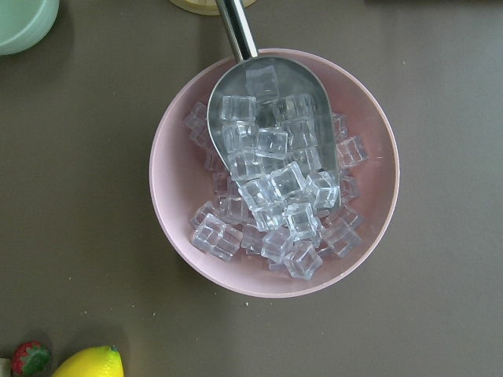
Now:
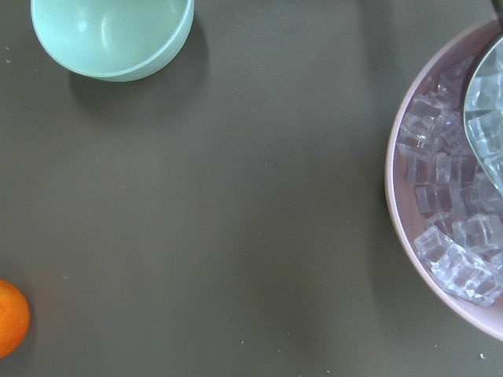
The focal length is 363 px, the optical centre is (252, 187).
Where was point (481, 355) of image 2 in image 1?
[247, 303]
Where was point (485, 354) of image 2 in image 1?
[249, 303]
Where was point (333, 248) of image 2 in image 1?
[151, 213]
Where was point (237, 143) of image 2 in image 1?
[87, 120]
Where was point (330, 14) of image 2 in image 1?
[176, 26]
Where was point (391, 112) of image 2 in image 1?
hidden
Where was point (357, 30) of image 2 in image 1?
[195, 42]
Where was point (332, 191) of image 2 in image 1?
hidden
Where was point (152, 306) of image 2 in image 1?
[1, 244]
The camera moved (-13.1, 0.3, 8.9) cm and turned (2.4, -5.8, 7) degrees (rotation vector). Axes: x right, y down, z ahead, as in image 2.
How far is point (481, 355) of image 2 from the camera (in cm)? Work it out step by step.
In image 1: (247, 303)
Lens distortion: small
Corrected for the turn = (247, 303) rotated by (-2.4, 5.8, -7) degrees = (299, 318)
Shift in x = 299 - 481 = -182 px
Pixels from centre = 299 - 252 = 47 px
Depth = (focal length * move right - pixels from centre * move ahead) / shift = (363 * (-13.1) - 47 * 8.9) / (-182) = (-4755.3 - 418.3) / (-182) = -5173.6 / (-182) = 28.4 cm
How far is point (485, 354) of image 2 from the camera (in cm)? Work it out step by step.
In image 1: (249, 303)
Lens distortion: small
Corrected for the turn = (249, 303) rotated by (-2.4, 5.8, -7) degrees = (301, 318)
Shift in x = 301 - 485 = -184 px
Pixels from centre = 301 - 252 = 49 px
Depth = (focal length * move right - pixels from centre * move ahead) / shift = (363 * (-13.1) - 49 * 8.9) / (-184) = (-4755.3 - 436.1) / (-184) = -5191.4 / (-184) = 28.2 cm
